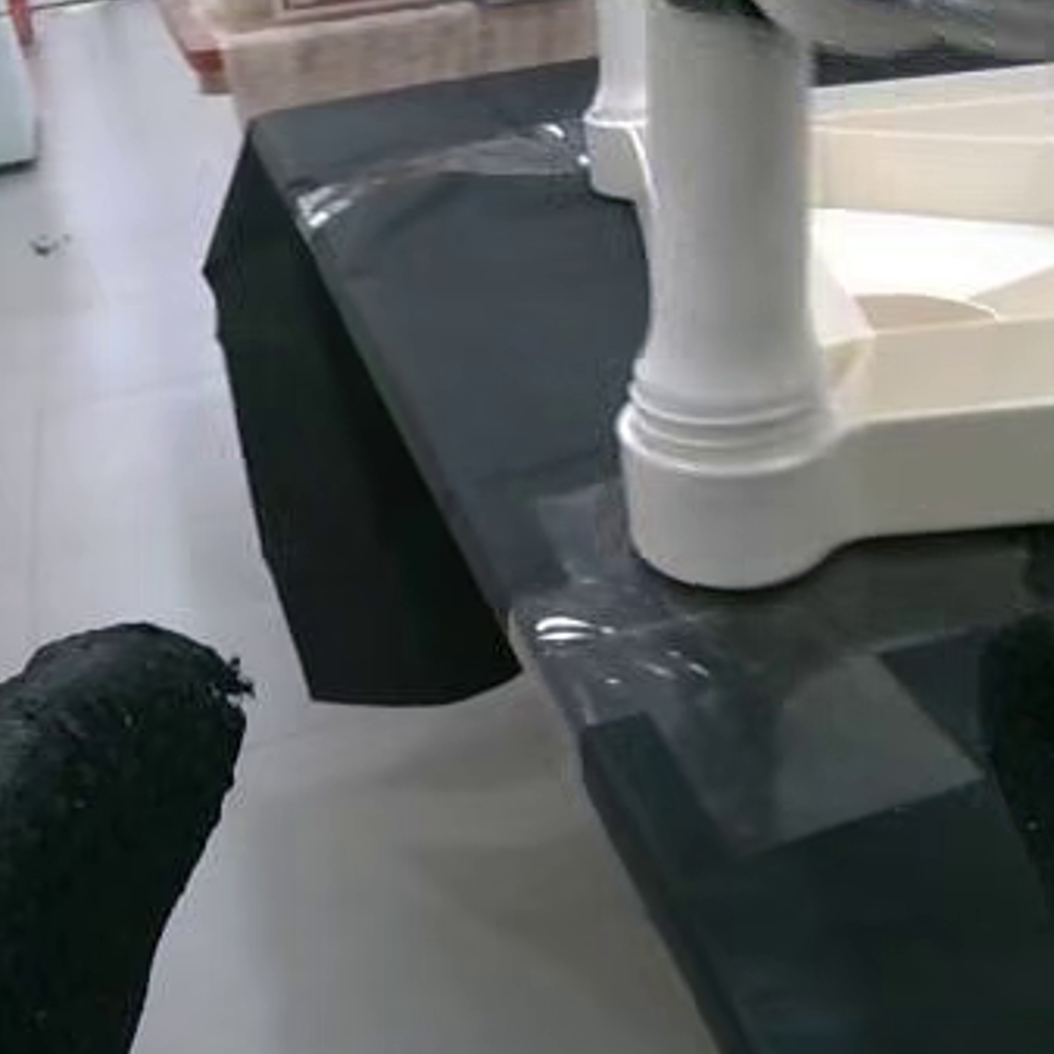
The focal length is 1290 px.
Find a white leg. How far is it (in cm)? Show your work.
Position in the image: (728, 431)
Endpoints: (722, 584), (737, 20)
Size in the image = sqrt((737 - 722)^2 + (584 - 20)^2) = 564 px
Actual size ≈ 12.0 cm
Depth = focal length * actual size / size in the image = 1290 * 12.0 / 564 = 27.4 cm
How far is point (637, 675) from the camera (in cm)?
28.0
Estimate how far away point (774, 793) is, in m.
0.246
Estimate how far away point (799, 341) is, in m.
0.275
